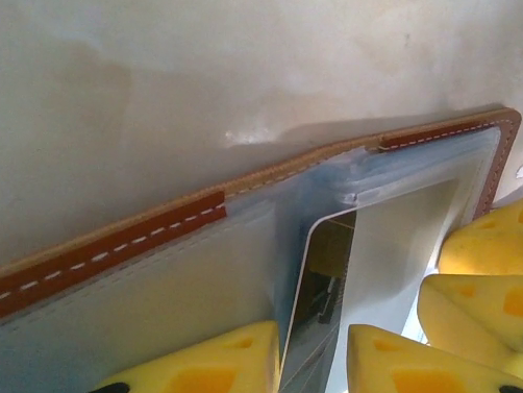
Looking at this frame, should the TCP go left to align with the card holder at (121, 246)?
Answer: Yes
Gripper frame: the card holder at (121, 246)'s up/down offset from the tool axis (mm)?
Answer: Up by 34 millimetres
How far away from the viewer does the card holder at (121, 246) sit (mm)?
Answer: Approximately 68 millimetres
